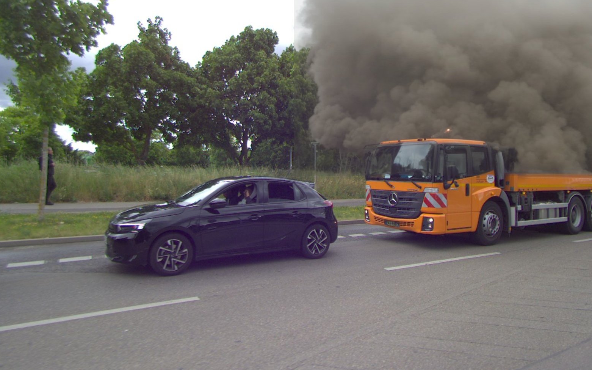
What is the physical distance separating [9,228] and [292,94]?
59.0 ft

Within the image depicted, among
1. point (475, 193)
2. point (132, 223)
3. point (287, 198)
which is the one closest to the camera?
point (132, 223)

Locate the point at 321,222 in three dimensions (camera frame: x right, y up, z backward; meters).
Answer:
(0.46, -0.66, -6.92)

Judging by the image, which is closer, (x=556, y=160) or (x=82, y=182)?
(x=556, y=160)

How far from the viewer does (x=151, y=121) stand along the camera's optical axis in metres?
19.8

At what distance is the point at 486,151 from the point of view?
8300 millimetres

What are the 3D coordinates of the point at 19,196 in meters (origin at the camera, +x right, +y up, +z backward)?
(-9.51, -0.37, -12.67)

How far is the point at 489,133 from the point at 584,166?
4.78 m

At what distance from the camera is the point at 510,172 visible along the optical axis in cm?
885

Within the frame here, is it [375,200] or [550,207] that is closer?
[375,200]

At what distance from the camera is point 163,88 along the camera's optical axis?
60.0ft

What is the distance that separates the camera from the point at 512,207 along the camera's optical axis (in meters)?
8.95

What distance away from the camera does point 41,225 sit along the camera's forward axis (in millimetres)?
8361

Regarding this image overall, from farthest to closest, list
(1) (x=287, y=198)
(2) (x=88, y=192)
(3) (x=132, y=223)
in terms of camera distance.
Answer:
(2) (x=88, y=192) → (1) (x=287, y=198) → (3) (x=132, y=223)

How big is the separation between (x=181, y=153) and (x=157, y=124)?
29930 millimetres

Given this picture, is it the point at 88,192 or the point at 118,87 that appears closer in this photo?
the point at 88,192

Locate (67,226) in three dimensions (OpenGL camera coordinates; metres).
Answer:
(-5.18, -0.89, -8.39)

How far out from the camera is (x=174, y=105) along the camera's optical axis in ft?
63.6

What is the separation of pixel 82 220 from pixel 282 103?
16.7 m

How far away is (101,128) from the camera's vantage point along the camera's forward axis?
21256mm

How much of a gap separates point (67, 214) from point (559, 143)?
1304 cm

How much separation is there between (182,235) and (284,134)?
21.1m

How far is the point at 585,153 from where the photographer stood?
10999 millimetres
